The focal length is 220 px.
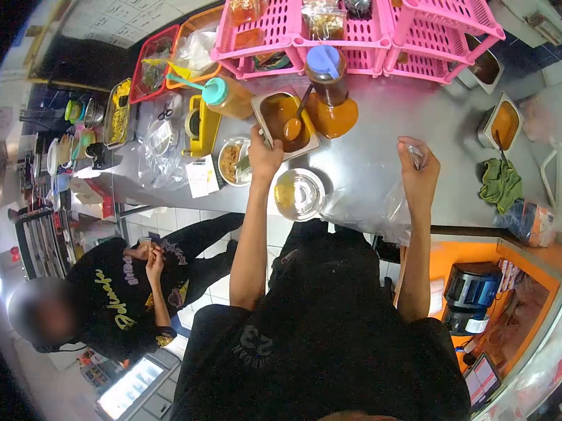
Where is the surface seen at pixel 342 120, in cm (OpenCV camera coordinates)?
(15.8, -23.7, 51.6)

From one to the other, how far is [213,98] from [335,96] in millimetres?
295

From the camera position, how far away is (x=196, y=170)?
1.969ft

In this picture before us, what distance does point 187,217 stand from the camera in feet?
5.81

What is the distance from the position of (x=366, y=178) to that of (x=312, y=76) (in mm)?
581

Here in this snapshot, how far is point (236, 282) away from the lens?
0.37 m

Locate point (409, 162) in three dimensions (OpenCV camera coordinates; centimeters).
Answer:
(21.0, -8.0, 30.6)

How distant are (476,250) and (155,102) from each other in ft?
3.83

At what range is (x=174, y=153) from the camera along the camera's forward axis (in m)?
0.62

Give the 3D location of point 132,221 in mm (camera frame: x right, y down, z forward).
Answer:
(-1712, 126, 2054)

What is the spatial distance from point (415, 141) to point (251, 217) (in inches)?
12.66

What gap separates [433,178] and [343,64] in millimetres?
263

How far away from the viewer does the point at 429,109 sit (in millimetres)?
515

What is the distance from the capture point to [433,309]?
1.716 feet

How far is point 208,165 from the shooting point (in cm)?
59.3

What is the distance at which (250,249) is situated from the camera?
0.38 meters

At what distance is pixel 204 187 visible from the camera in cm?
60.8
